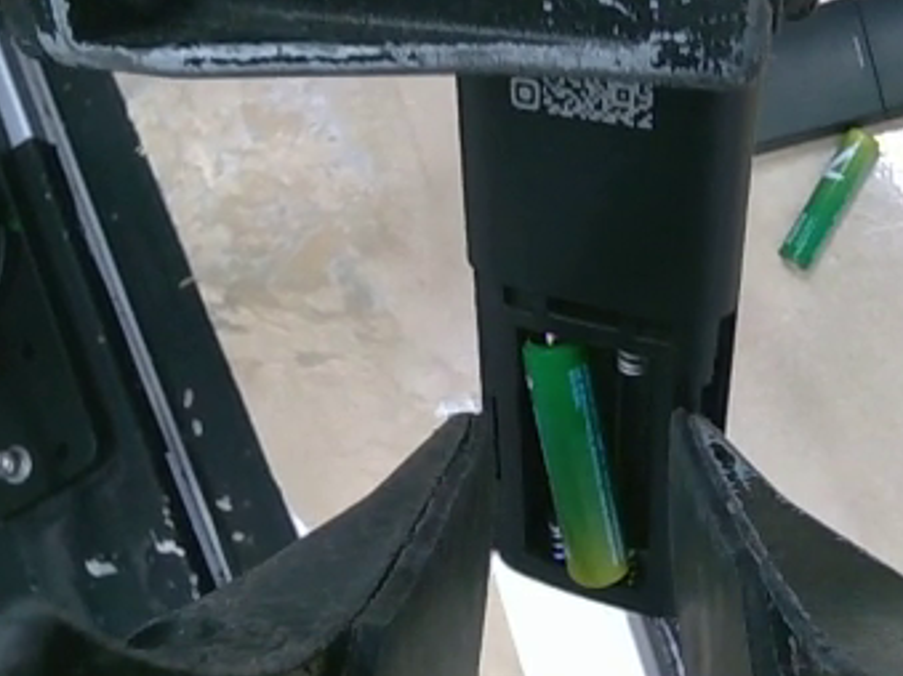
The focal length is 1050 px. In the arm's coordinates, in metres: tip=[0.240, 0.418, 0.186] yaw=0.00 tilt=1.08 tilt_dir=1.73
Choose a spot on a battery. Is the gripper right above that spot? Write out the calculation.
Battery: at (555, 368)
Where the gripper would land: (580, 432)
Gap right in the image: about -0.002 m
Gap up in the image: about 0.008 m
Image right, in the arm's axes = (cos(yaw), sin(yaw)) = (cos(0.00), sin(0.00)) = (1.000, 0.000)
Image up, in the arm's axes = (-sin(yaw), cos(yaw)) = (0.000, 1.000)
Move = gap right * image right + gap up * image up = -0.002 * (1.000, 0.000) + 0.008 * (0.000, 1.000) = (-0.002, 0.008) m
Target = tip + move = (0.240, 0.418) + (-0.002, 0.008) = (0.238, 0.426) m
Length of the move = sqrt((-0.002)^2 + 0.008^2) = 0.008 m
Lined up (within 0.02 m)? 0.008 < 0.02, so yes
